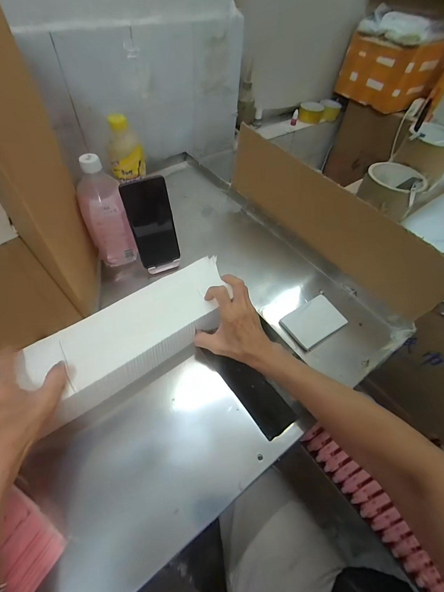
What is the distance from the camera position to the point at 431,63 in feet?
2.941

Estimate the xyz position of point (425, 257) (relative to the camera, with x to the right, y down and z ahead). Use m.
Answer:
(0.286, -0.056, 0.392)

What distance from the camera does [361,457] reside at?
0.337 meters

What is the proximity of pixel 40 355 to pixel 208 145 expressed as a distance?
720mm

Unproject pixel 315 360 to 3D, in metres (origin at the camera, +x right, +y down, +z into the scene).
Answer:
(0.150, 0.103, 0.449)

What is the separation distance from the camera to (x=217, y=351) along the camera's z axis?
16.04 inches

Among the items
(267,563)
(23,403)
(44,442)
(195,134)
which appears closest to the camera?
(23,403)

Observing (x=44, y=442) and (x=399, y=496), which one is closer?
(x=399, y=496)

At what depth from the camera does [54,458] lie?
385 millimetres

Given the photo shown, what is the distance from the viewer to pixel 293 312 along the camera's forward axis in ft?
1.607

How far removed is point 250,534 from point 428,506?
12.29 inches

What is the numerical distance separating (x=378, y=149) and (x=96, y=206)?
3.460ft

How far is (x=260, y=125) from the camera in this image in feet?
3.277

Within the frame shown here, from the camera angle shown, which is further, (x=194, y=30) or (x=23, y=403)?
(x=194, y=30)

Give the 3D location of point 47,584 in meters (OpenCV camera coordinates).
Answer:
(-0.181, 0.298, 0.276)

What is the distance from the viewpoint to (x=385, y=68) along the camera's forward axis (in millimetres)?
865

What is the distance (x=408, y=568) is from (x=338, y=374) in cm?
25.3

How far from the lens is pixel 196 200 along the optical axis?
656mm

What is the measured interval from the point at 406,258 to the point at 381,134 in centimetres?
82.6

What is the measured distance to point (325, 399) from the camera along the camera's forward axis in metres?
0.347

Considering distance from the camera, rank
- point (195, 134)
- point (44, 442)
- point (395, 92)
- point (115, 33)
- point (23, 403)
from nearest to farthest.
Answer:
point (23, 403)
point (44, 442)
point (115, 33)
point (195, 134)
point (395, 92)

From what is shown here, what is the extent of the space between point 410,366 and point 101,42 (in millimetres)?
927

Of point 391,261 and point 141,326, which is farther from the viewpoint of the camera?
point 391,261
